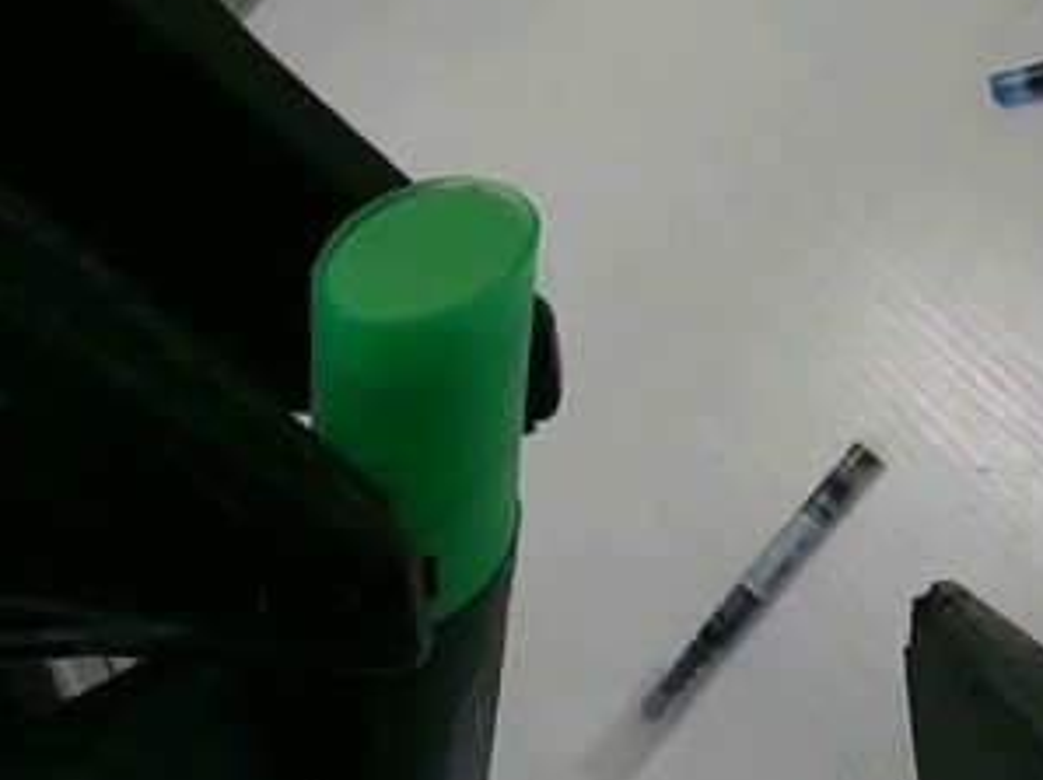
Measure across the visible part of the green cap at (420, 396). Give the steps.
Real size ≈ 1.6 cm
Opposite edges: (312, 388), (521, 404)
Size in pixels = √((521 − 312)² + (404 − 388)²) = 210 px
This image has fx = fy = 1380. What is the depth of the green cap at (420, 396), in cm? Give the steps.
Distance from the camera = focal length × real size / size in pixels = 1380 × 1.6 / 210 = 10.5 cm
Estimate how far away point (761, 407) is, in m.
0.46
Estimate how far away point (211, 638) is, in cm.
11.1
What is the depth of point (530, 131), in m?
0.53
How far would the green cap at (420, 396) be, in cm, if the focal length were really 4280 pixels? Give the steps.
Distance from the camera = focal length × real size / size in pixels = 4280 × 1.6 / 210 = 32.6 cm
